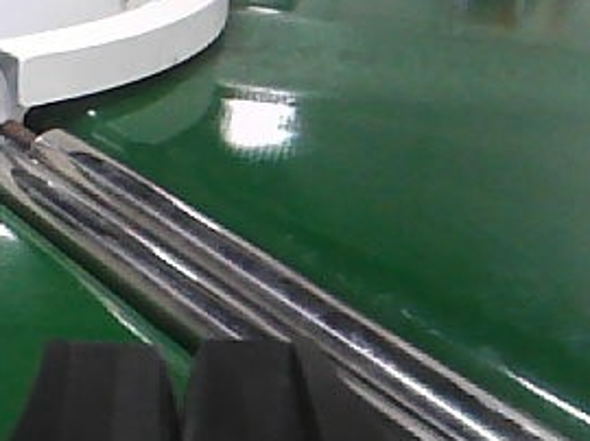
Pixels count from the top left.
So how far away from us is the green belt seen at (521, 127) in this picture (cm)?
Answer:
About 69.1 cm
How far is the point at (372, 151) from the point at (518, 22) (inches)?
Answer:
About 12.5 in
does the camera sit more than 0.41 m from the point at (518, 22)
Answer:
Yes
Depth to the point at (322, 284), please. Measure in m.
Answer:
About 0.501 m
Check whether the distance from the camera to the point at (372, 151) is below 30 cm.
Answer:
No
